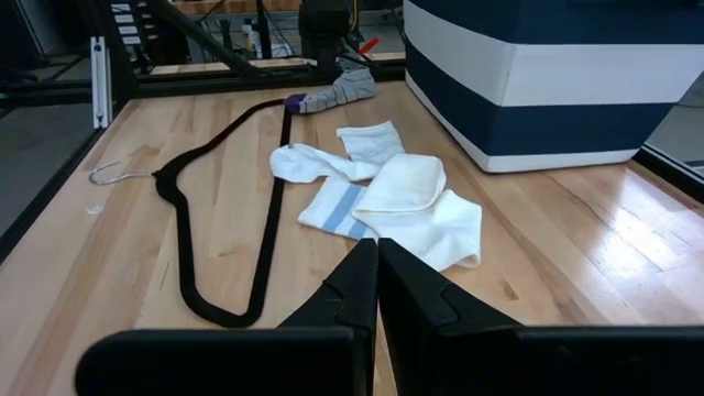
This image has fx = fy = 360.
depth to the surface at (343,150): 0.489 metres
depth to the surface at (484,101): 0.395 metres
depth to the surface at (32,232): 0.362 metres
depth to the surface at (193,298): 0.296 metres
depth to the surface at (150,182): 0.432 metres
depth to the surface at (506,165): 0.429 metres
